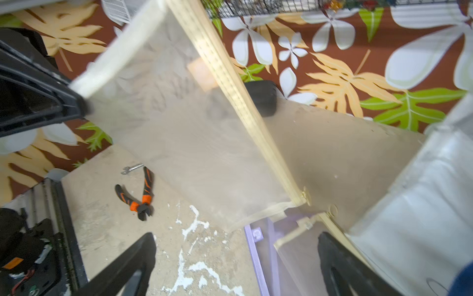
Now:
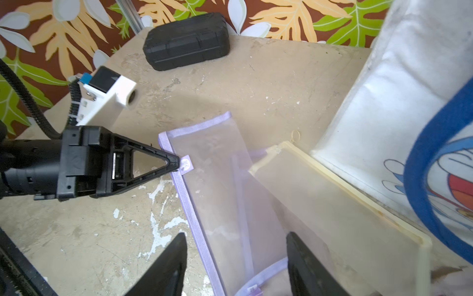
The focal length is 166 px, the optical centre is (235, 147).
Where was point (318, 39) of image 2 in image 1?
[364, 115]
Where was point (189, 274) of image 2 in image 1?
out of view
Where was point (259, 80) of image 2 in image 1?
[299, 144]
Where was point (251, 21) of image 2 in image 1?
[299, 90]
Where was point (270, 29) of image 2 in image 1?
[316, 99]
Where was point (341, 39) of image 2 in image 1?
[389, 119]
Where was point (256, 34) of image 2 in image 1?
[302, 101]
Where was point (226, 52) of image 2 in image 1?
[272, 113]
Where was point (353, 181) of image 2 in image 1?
[392, 285]
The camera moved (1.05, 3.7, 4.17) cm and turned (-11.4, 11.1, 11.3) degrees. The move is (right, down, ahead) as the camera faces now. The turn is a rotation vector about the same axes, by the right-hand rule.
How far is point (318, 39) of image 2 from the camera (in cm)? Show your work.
Same point in image 1: (364, 115)
Lens distortion: small, but non-square pixels can throw off triangulation
Depth ≈ 47.9 cm
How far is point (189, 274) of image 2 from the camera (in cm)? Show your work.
Same point in image 1: out of view, so can't triangulate
Depth ≈ 24.4 cm
